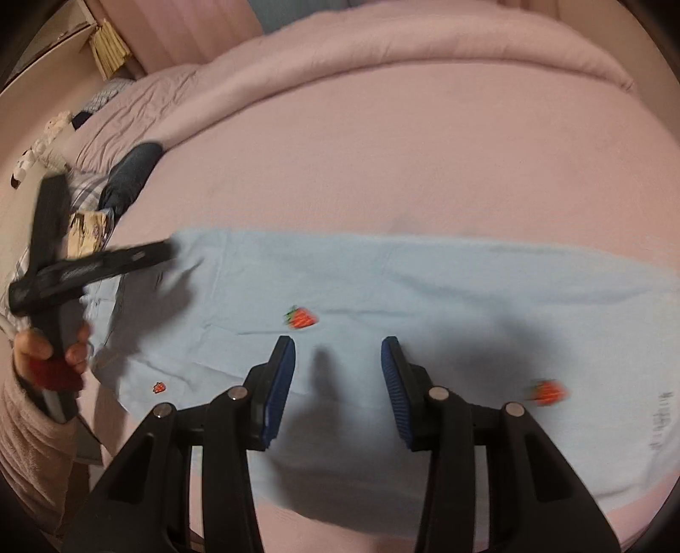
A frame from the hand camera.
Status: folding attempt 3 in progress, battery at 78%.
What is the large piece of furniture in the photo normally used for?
Sleeping or resting
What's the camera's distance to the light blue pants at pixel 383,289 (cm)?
~14.4 centimeters
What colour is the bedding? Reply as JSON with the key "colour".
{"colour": "pink"}
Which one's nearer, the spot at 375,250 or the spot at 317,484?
the spot at 317,484
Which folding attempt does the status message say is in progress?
The status message says folding attempt 3 is in progress.
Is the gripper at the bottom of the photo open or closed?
It is open
